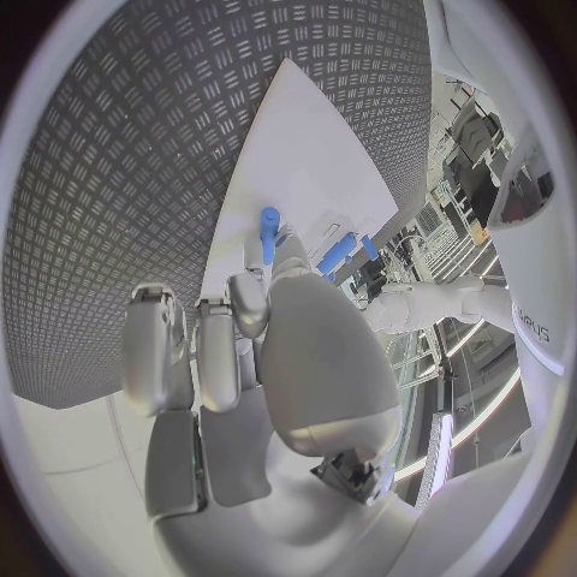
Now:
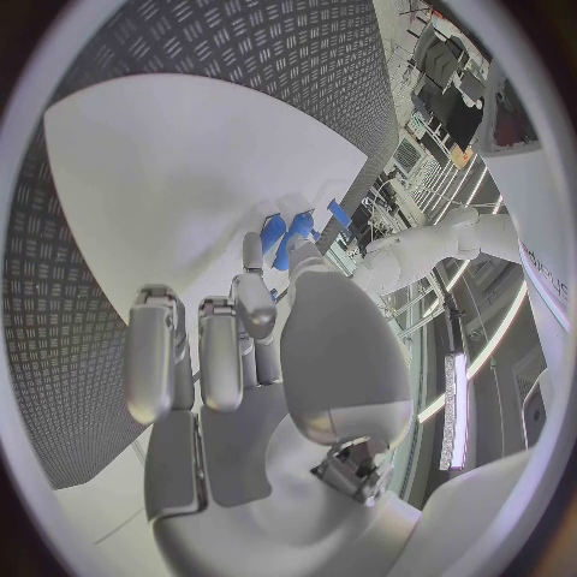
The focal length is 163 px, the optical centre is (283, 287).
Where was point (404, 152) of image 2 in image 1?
[426, 215]
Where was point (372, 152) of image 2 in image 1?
[400, 202]
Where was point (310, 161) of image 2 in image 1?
[365, 196]
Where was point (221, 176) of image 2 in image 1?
[323, 178]
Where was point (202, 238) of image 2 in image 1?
[293, 213]
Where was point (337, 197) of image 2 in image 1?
[370, 233]
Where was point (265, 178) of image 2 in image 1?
[340, 194]
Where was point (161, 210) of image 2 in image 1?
[288, 177]
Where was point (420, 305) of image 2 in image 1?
[415, 366]
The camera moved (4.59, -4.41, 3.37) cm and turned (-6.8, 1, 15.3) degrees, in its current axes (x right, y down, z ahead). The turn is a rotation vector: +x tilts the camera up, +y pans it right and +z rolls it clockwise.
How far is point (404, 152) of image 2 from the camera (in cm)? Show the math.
Match in image 1: (426, 215)
Lens distortion: too large to triangulate
Depth by eye: about 152.1 cm
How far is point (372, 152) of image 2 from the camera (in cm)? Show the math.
Match in image 1: (400, 202)
Lens distortion: too large to triangulate
Depth by eye: about 25.6 cm
